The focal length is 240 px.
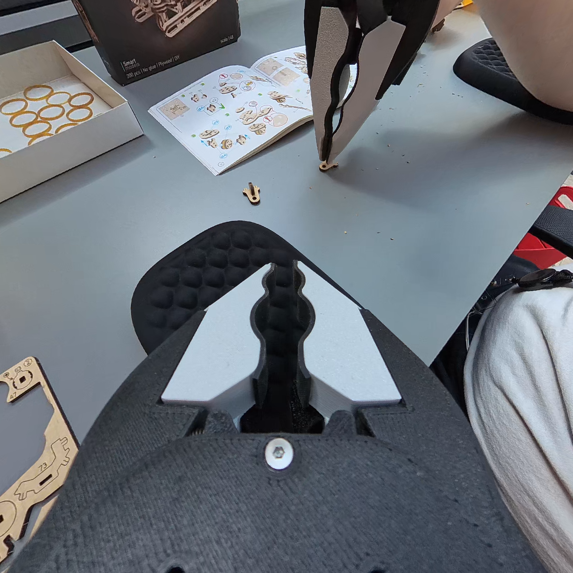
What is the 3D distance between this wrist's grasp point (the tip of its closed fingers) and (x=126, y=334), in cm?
12.4

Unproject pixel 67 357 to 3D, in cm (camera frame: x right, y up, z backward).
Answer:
(-14.8, -4.8, -16.3)

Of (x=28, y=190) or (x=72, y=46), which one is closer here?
(x=28, y=190)

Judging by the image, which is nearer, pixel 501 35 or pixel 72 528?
pixel 72 528

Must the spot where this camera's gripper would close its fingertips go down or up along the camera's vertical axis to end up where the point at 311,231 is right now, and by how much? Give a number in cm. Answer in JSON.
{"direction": "up", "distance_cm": 3.5}

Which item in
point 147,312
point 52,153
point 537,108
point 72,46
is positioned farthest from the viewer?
point 72,46

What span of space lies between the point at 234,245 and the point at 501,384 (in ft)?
0.889

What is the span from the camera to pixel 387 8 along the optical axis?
16.0 centimetres

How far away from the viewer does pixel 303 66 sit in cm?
32.5

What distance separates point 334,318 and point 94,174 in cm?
28.2

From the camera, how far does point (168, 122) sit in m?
0.274

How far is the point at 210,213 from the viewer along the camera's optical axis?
0.221 metres

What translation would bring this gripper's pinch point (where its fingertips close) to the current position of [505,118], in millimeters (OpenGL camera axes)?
(271, 194, -144)

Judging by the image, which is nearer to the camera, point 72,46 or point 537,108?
point 537,108

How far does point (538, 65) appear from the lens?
0.250 metres

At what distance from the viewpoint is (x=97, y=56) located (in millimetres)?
332

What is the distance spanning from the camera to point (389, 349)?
0.078 metres

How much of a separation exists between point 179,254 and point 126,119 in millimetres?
176

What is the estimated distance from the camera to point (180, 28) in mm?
305

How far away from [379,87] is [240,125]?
0.149 m

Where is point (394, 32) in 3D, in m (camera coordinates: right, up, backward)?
(0.074, 0.173, -0.164)

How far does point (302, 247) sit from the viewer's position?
0.681 ft

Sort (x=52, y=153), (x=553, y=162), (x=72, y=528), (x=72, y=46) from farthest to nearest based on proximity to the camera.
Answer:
(x=72, y=46), (x=553, y=162), (x=52, y=153), (x=72, y=528)

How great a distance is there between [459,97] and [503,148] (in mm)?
102

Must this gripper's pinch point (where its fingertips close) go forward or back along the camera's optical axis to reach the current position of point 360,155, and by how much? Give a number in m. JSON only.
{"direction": "forward", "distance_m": 0.108}

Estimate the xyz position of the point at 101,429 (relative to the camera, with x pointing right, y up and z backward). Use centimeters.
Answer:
(-4.5, -3.5, -5.8)

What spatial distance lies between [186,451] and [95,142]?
12.04 inches
